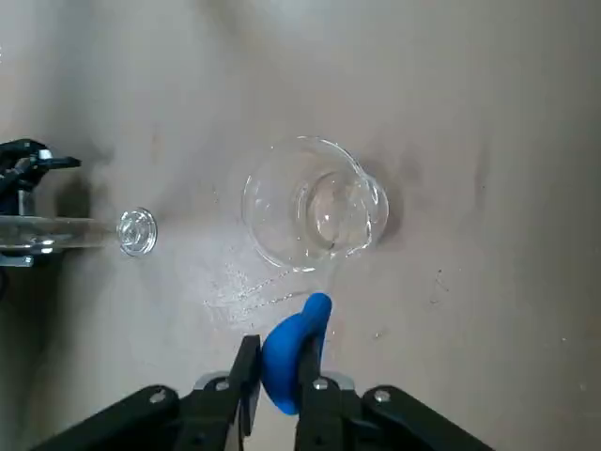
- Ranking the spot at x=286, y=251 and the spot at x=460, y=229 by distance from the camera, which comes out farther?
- The spot at x=286, y=251.
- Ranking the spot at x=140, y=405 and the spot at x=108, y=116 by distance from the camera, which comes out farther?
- The spot at x=108, y=116.
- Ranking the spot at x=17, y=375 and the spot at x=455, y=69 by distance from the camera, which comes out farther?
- The spot at x=17, y=375.
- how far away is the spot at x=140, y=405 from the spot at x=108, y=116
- 0.46 metres.
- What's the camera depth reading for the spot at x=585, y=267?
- 0.29 metres.
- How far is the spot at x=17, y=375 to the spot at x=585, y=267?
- 0.69 metres.
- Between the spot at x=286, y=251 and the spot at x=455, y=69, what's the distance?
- 0.23 metres.
